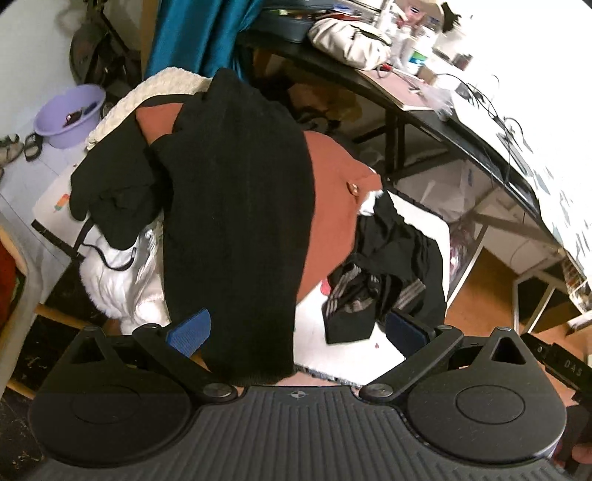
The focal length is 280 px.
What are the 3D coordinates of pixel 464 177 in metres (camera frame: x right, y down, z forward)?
(0.633, -0.254, 0.891)

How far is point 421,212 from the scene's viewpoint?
2.310ft

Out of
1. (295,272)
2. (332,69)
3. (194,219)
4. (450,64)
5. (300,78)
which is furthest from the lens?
(300,78)

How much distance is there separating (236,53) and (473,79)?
86.2 centimetres

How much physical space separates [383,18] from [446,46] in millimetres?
245

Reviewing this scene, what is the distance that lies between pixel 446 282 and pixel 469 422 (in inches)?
26.07

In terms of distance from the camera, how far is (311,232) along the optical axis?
45.5 centimetres

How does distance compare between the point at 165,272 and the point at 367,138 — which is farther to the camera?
the point at 367,138

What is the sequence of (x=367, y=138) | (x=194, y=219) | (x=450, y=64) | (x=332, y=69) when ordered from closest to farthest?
1. (x=194, y=219)
2. (x=332, y=69)
3. (x=450, y=64)
4. (x=367, y=138)

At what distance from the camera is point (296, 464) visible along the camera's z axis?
3.9 cm

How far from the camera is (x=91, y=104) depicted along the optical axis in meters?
1.003

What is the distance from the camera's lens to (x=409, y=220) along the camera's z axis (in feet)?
2.182

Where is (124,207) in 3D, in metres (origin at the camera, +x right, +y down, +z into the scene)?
(-0.256, -0.056, 0.356)

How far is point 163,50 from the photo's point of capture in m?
0.496

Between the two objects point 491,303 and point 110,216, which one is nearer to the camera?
point 110,216

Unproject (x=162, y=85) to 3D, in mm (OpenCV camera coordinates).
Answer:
(-321, -383, 530)

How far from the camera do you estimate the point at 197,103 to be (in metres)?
0.419

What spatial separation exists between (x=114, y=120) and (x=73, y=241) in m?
0.260

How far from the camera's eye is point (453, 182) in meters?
0.884

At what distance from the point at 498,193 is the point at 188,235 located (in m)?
1.324

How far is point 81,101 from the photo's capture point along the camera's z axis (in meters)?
1.006

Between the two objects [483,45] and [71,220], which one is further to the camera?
[483,45]

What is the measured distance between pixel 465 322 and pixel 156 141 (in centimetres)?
139.5
